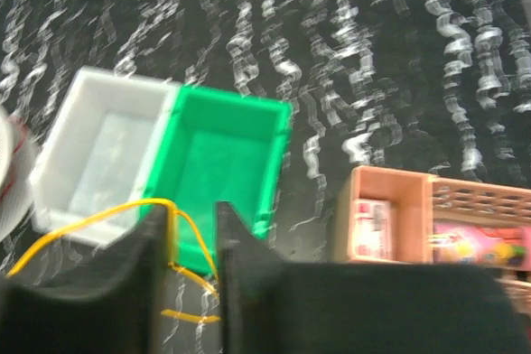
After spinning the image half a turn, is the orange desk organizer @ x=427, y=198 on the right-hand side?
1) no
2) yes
1
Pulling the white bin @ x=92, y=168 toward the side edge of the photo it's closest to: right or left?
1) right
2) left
2
